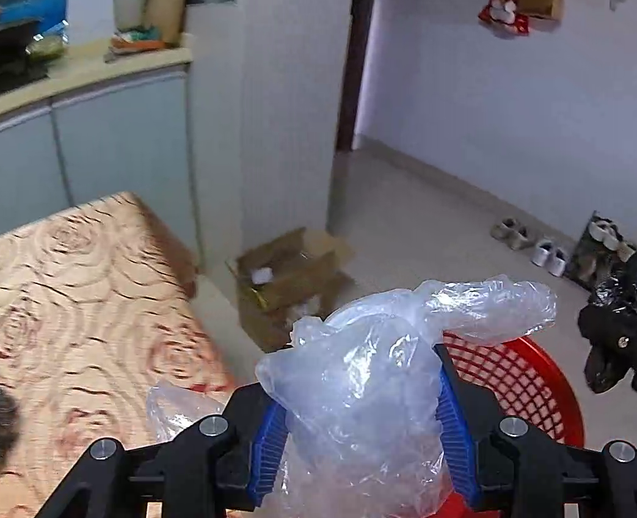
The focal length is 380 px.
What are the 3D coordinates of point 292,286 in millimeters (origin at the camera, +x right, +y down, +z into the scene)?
(-69, 71, 986)

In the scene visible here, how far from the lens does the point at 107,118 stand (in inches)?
31.33

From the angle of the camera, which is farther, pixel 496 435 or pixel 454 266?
pixel 454 266

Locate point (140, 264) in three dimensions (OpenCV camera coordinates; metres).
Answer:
(-0.168, 0.004, 0.325)

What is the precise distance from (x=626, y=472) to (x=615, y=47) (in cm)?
181.0

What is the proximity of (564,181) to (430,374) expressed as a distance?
6.037ft

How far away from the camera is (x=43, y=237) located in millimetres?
345

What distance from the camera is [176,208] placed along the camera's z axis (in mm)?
1098

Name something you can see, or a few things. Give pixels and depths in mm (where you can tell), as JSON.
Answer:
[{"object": "rose-patterned bench", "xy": [56, 299], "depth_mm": 279}, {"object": "clear plastic bag", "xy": [361, 408]}]

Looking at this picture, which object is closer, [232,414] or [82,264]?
[232,414]

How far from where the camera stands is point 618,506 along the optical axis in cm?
4.0

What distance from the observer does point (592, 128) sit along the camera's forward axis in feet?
4.193

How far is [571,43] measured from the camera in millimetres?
1179

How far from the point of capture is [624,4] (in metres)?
0.900

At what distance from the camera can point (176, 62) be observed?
2.759 ft

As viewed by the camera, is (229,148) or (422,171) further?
(422,171)

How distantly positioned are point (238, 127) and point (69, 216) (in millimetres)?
508

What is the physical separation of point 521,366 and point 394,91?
82.23 inches
